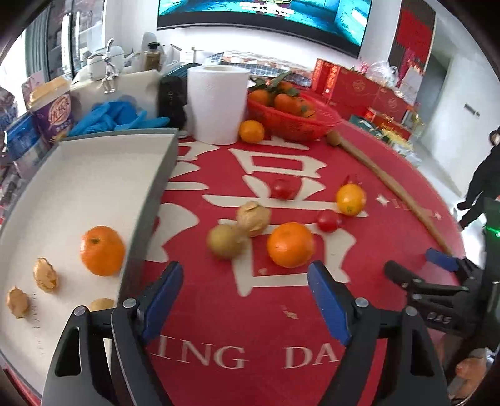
Suppose the length of the orange at (290,244) minus the length of the paper towel roll came out above zero. Must something have gone wrong? Return JSON.
Answer: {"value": "yes"}
If a lidar swept both from the same distance, which of the paper towel roll or the orange at (290,244) would it hit with more beams? Return JSON.
Answer: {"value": "the paper towel roll"}
Using the usual image convention with the origin at the top-left corner, which has a greater row index: the orange at (290,244) or the paper towel roll? Return JSON.
Answer: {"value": "the orange"}
